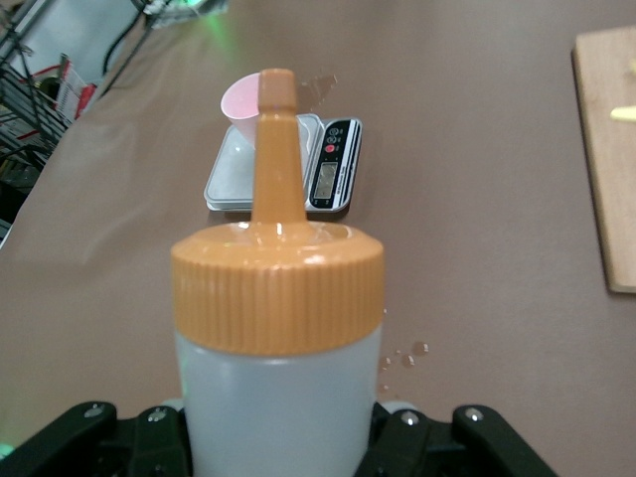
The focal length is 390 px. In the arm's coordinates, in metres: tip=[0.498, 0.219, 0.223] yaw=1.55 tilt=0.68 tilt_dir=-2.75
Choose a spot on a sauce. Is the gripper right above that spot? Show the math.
Sauce: at (279, 328)
Where the gripper would land: (295, 380)
Offset right in the image ≈ 0.027 m (as if seen from straight overhead; perspective puts the point's pixel left of the landing spot)
Offset up in the image ≈ 0.000 m
Image right, in the arm's axes = (cos(yaw), sin(yaw)) = (cos(1.55), sin(1.55)) = (0.021, 1.000)
Image up, in the arm's axes = (-sin(yaw), cos(yaw)) = (-1.000, 0.021)
Move = offset right · image right + offset up · image up = 0.027 · (0.021, 1.000) + 0.000 · (-1.000, 0.021) = (0.001, 0.027) m
Goal = tip + move = (0.498, 0.219) + (0.001, 0.027) = (0.499, 0.246) m
Length of the move = √(0.001² + 0.027²) = 0.027 m
Lined up (within 0.02 m)? 0.027 ≥ 0.02, so no
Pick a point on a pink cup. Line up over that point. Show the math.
Pink cup: at (240, 100)
Where the gripper would land: (295, 380)
Offset right in the image ≈ -0.119 m
Offset up in the image ≈ 0.335 m
Image right, in the arm's axes = (cos(yaw), sin(yaw)) = (cos(1.55), sin(1.55)) = (0.021, 1.000)
Image up, in the arm's axes = (-sin(yaw), cos(yaw)) = (-1.000, 0.021)
Move = offset right · image right + offset up · image up = -0.119 · (0.021, 1.000) + 0.335 · (-1.000, 0.021) = (-0.337, -0.112) m
Goal = tip + move = (0.498, 0.219) + (-0.337, -0.112) = (0.161, 0.107) m
Length of the move = √((-0.337)² + (-0.112)²) = 0.355 m
Lined up before moving (within 0.02 m)? 0.355 ≥ 0.02, so no
